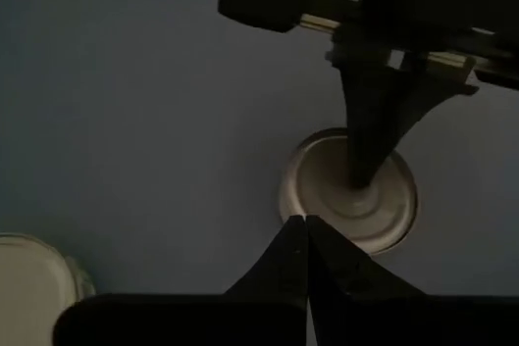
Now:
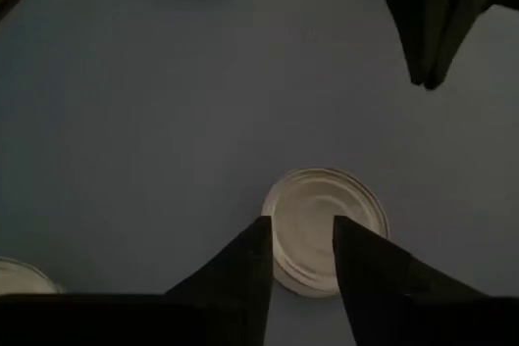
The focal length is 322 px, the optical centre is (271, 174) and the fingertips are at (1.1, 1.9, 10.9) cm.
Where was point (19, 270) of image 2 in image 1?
[30, 245]
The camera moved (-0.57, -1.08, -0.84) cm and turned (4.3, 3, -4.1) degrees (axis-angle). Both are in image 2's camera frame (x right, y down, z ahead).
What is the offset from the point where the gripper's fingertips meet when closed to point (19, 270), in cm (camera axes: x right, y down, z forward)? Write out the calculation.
In image 1: (30, 245)
Lens distortion: small
With the camera's turn undone = (30, 245) rotated by (-4.3, -3, 4.1) degrees = (-8, 255)
Shift in x = -8 - 19 = -27 px
Pixels from centre = -8 - 271 = -279 px
Depth = (focal length * move right - pixels from centre * move ahead) / shift = (322 * (-0.57) - (-279) * (-0.84)) / (-27) = (-183.54 - 234.36) / (-27) = -417.9 / (-27) = 15.5 cm
Right of the camera ~ -12.3 cm
Down from the camera ~ 4.7 cm
Offset = (right, down, depth) - fingertips = (-12.3, 4.7, 15.5) - (1.1, 1.9, 10.9) = (-13.4, 2.8, 4.6) cm
Between the fingers? no
